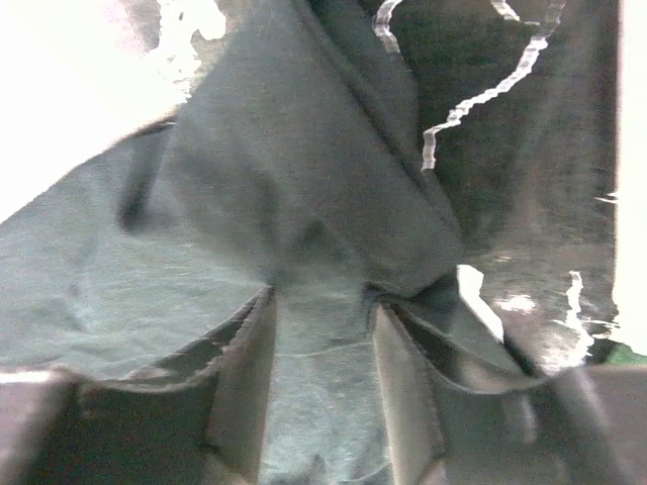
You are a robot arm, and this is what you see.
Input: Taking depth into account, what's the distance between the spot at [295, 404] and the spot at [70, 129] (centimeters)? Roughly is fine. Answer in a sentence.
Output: The spot at [295, 404] and the spot at [70, 129] are 17 centimeters apart.
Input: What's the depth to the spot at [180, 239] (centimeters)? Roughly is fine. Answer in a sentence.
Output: Looking through the camera, the spot at [180, 239] is about 14 centimeters away.
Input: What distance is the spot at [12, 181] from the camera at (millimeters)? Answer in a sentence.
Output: The estimated depth of the spot at [12, 181] from the camera is 187 millimeters.
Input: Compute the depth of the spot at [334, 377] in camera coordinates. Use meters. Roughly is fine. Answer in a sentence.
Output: In this image, the depth of the spot at [334, 377] is roughly 0.19 meters.
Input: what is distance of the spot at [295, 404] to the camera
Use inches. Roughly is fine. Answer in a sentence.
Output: In camera coordinates, the spot at [295, 404] has a depth of 8 inches.
